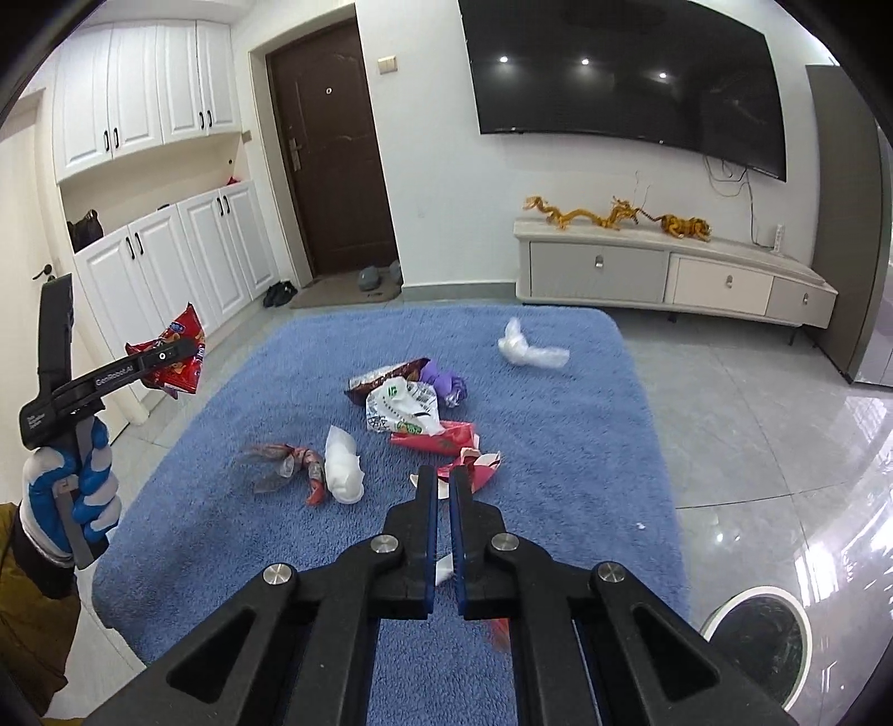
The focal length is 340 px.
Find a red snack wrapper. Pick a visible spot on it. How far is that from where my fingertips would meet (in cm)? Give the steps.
Where the fingertips would meet: at (444, 483), depth ≈ 12.9 cm
Red snack wrapper: at (460, 434), depth ≈ 29.0 cm
Forward = object depth − fingertip depth = 29.0 − 12.9 = 16.1 cm
Right of the fingertips ≈ 1.5 cm
Down from the fingertips ≈ 0.3 cm
Straight-line distance = √(forward² + right² + down²) = √(16.1² + 1.5² + 0.3²) = 16.2 cm
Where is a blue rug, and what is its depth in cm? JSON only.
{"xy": [581, 482], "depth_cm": 25.9}
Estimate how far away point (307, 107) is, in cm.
164.3
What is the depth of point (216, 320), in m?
1.78
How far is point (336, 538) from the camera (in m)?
0.25
